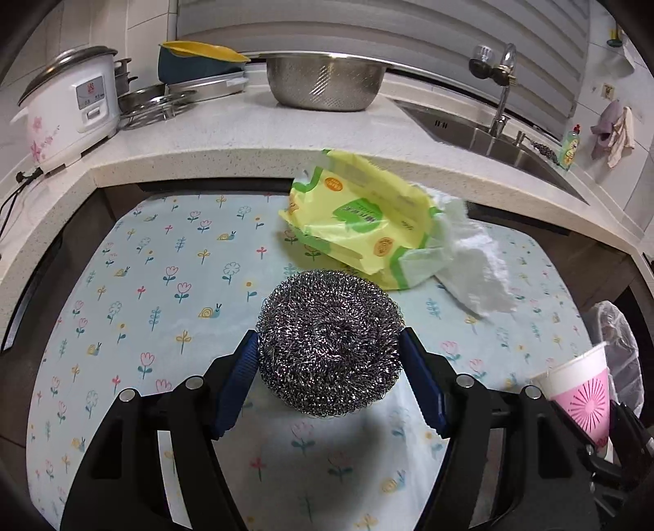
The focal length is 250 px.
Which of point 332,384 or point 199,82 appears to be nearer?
point 332,384

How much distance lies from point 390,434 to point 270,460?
82 millimetres

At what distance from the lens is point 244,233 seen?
0.265 m

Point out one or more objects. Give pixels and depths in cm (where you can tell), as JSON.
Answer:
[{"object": "flowered mat", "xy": [164, 266], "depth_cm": 22.5}, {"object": "crumpled yellow-green wipes packet", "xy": [360, 217], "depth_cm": 22.6}, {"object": "rice cooker", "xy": [70, 119]}, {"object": "steel colander", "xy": [325, 82], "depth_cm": 35.1}, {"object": "steel wool scrubber", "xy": [329, 341], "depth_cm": 11.1}, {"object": "stone counter", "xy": [245, 135], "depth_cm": 28.9}]

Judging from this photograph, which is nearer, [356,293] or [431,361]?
[431,361]

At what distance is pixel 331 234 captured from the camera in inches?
8.08

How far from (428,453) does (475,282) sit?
0.477 feet

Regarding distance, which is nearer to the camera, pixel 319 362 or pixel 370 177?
pixel 319 362

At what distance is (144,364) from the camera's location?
154mm

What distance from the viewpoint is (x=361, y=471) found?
12.1 centimetres

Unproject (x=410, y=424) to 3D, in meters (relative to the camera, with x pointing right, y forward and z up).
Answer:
(0.058, 0.145, -0.112)

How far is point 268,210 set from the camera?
0.295 metres

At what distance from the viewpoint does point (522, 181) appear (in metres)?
0.326

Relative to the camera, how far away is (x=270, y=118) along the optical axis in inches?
13.76

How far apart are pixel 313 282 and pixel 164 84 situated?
2.560 feet

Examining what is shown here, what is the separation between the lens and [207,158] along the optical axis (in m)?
0.263

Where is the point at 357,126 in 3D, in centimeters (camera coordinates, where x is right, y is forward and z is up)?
(4.6, 35.2, 21.9)

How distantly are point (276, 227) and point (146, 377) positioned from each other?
202mm
